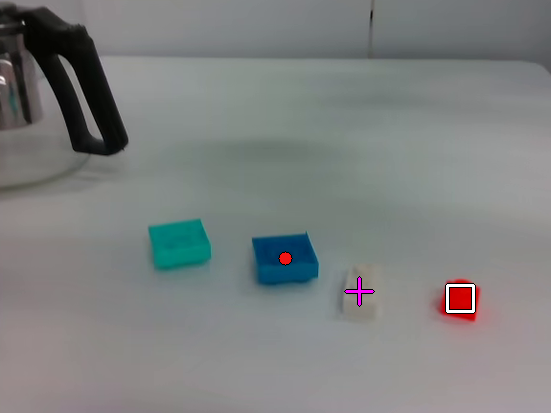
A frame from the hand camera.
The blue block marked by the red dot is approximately 3.3 cm in width.
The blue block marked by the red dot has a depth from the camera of 30.9 cm.
